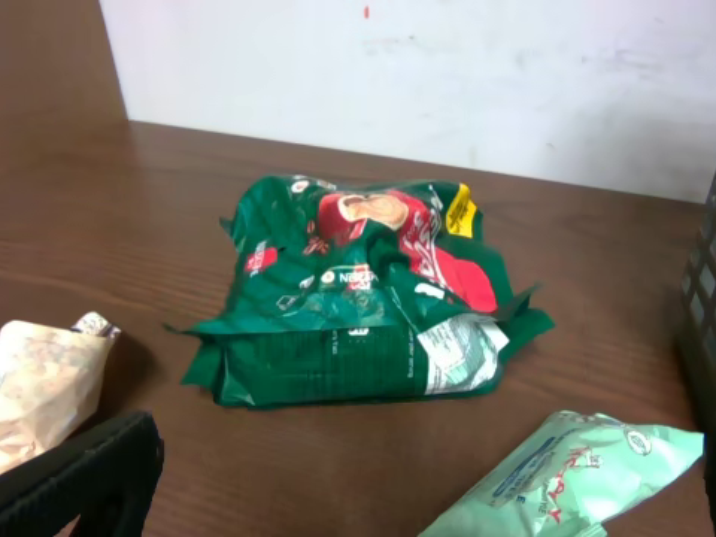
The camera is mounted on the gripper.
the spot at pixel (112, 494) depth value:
0.084m.
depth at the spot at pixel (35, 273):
0.424m.
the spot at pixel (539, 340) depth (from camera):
0.357m.
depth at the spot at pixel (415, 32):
0.552m.
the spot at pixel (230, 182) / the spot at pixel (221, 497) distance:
0.391m.
